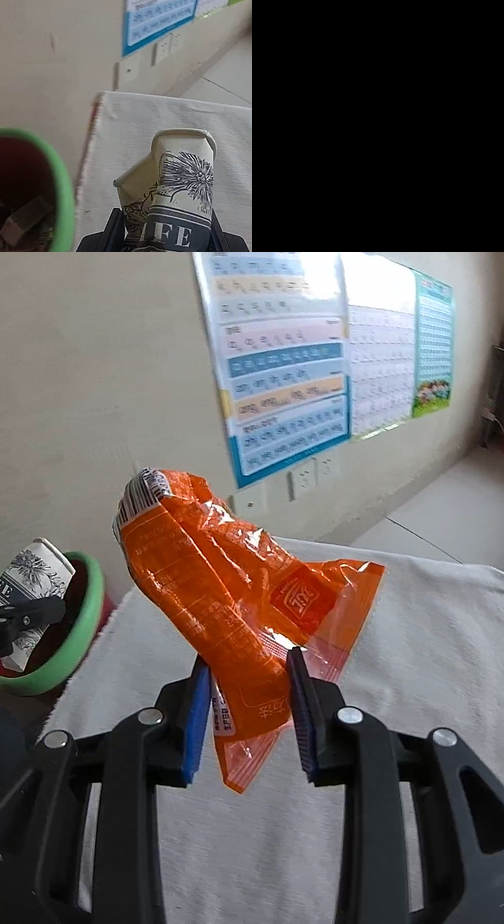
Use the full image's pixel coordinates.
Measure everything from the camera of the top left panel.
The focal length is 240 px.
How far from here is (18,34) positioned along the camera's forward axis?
1.104 ft

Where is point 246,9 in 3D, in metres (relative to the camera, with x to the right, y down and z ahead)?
(0.765, -0.817, 1.350)

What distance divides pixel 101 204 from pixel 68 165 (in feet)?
1.26

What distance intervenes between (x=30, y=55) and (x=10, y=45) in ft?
0.16

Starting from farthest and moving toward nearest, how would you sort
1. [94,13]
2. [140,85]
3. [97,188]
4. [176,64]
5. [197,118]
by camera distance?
[176,64] → [140,85] → [94,13] → [197,118] → [97,188]

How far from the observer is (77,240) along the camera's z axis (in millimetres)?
254

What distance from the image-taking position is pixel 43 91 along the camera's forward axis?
0.45 metres

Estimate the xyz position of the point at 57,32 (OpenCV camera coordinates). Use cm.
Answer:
(-12.5, -16.8, 40.1)

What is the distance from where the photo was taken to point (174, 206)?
81 millimetres

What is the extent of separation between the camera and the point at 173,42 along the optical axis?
788 mm

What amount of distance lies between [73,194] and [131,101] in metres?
0.19

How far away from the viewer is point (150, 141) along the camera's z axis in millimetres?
356

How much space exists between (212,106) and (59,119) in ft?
1.06

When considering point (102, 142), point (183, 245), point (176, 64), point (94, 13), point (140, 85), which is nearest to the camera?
point (183, 245)

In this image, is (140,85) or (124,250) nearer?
(124,250)

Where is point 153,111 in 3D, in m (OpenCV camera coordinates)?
(0.044, -0.024, 0.396)

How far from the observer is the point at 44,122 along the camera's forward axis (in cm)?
49.2

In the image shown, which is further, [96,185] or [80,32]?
[80,32]

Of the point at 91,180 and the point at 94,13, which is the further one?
the point at 94,13

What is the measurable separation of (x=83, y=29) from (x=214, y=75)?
976 millimetres

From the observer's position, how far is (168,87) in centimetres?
97.0

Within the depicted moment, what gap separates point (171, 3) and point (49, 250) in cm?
67.5

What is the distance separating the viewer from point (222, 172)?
12.69 inches
